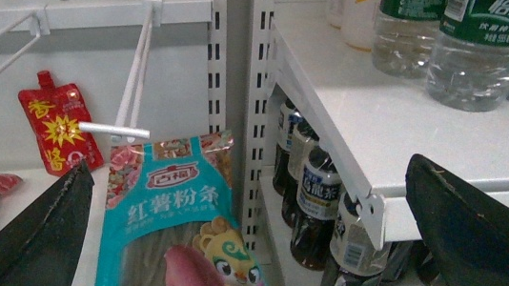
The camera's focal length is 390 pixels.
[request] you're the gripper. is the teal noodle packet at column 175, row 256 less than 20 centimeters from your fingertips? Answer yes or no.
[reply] no
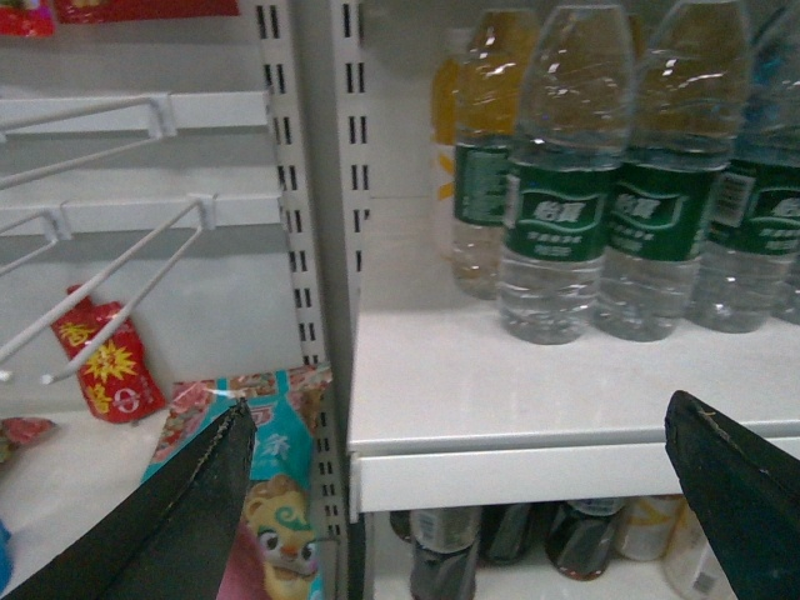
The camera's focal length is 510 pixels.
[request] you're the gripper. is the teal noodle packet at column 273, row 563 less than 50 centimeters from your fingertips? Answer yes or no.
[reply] yes
